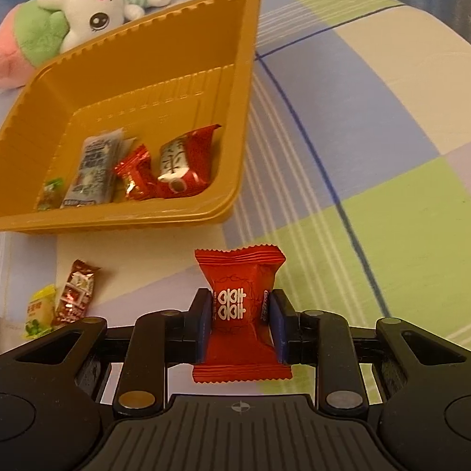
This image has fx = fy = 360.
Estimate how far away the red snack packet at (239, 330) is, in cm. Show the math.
Actual size ≈ 5.4 cm
Opposite edges: (235, 249), (242, 381)
Apparent size = sqrt((242 - 235)^2 + (381 - 249)^2) = 132 px
Depth = focal length * actual size / apparent size = 360 * 5.4 / 132 = 14.7 cm
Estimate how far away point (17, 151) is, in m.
0.30
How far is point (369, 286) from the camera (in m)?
0.17
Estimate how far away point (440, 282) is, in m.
0.16
